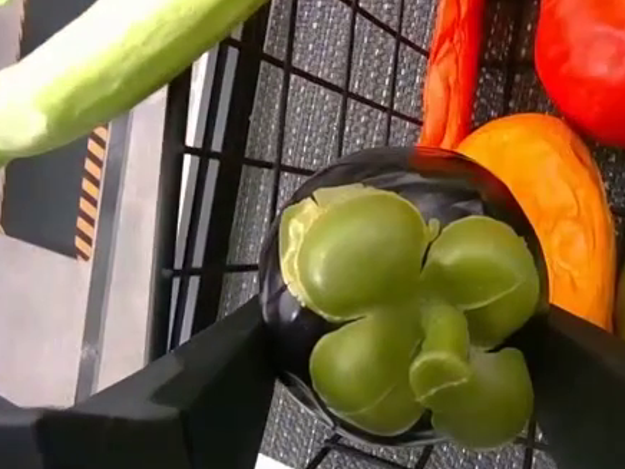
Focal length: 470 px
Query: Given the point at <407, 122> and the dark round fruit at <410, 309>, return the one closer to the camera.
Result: The dark round fruit at <410, 309>.
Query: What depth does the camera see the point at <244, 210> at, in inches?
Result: 10.7 inches.
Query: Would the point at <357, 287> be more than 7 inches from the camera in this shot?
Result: No.
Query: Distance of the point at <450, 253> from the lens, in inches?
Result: 3.1 inches.
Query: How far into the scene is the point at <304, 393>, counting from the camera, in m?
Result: 0.089 metres.
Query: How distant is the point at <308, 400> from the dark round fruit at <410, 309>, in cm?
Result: 2.8 centimetres.
